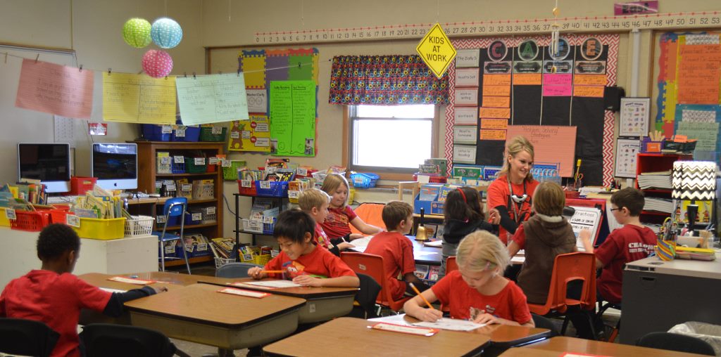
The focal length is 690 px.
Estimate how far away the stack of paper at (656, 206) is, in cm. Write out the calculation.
Edges: (644, 203), (673, 206)
True span: about 24.2 cm
Span in pixels = sqrt((673 - 644)^2 + (206 - 203)^2) = 29 px
Depth = focal length * true span / span in pixels = 690 * 24.2 / 29 = 575.8 cm
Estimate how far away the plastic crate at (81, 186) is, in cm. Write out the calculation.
Edges: (69, 183), (96, 183)
True span: about 26.9 cm
Span in pixels = 96 - 69 = 27 px
Depth = focal length * true span / span in pixels = 690 * 26.9 / 27 = 687.4 cm
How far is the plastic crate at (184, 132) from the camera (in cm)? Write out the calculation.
Edges: (171, 133), (200, 134)
True span: about 34.7 cm
Span in pixels = sqrt((200 - 171)^2 + (134 - 133)^2) = 29 px
Depth = focal length * true span / span in pixels = 690 * 34.7 / 29 = 825.6 cm
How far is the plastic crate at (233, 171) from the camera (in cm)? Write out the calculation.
Edges: (221, 166), (246, 166)
True span: about 31.7 cm
Span in pixels = 246 - 221 = 25 px
Depth = focal length * true span / span in pixels = 690 * 31.7 / 25 = 874.9 cm
